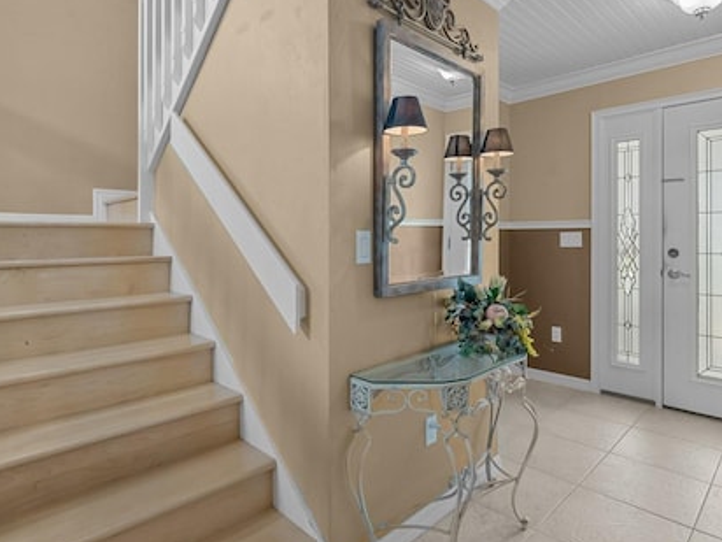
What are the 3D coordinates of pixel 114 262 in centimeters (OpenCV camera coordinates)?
(-111, -5, 219)

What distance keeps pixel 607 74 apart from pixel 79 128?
3.77 metres

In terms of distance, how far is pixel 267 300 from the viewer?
5.97ft

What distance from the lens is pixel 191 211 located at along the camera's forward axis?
2.21 metres

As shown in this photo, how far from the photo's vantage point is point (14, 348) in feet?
5.90

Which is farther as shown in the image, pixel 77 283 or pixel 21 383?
pixel 77 283

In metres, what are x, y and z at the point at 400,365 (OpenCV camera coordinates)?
(0.15, 0.35, 1.81)

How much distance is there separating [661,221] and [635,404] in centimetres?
130

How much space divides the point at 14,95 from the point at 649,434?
439 centimetres

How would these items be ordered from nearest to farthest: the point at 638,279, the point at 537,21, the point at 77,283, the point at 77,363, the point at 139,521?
the point at 139,521, the point at 77,363, the point at 77,283, the point at 537,21, the point at 638,279

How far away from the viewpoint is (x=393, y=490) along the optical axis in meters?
1.93

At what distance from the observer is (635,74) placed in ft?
10.8

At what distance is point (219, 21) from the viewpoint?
200 centimetres

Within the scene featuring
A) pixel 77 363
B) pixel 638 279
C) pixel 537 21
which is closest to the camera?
pixel 77 363

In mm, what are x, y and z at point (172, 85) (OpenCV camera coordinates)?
(-929, -927, 2326)

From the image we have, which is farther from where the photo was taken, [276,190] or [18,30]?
[18,30]

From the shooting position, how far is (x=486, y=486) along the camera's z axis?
7.42ft

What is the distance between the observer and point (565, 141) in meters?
3.71

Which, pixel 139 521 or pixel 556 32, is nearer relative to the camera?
pixel 139 521

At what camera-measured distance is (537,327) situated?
3.99m

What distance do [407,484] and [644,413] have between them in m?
2.15

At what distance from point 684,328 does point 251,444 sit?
2.92 metres

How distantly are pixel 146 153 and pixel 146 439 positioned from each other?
1.56 metres
